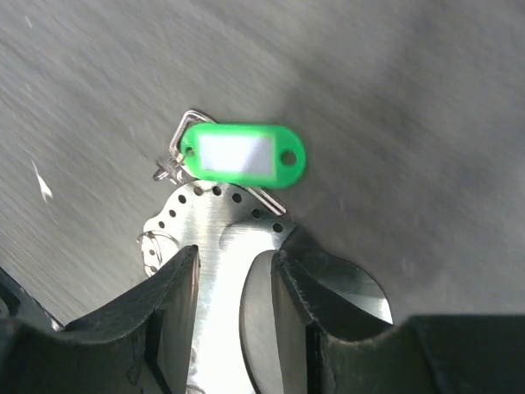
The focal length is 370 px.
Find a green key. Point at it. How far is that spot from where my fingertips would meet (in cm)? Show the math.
Where the fingertips would meet: at (233, 257), depth ≈ 14.9 cm
Green key: at (247, 155), depth ≈ 13.4 cm
Forward = object depth - fingertip depth = 13.4 - 14.9 = -1.5 cm
Right of the fingertips ≈ 0.5 cm
Down from the fingertips ≈ -3.8 cm
Straight-line distance = sqrt(forward^2 + right^2 + down^2) = sqrt((-1.5)^2 + 0.5^2 + (-3.8)^2) = 4.1 cm
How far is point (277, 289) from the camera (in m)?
0.124
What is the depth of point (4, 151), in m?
0.208
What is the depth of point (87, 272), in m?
0.217
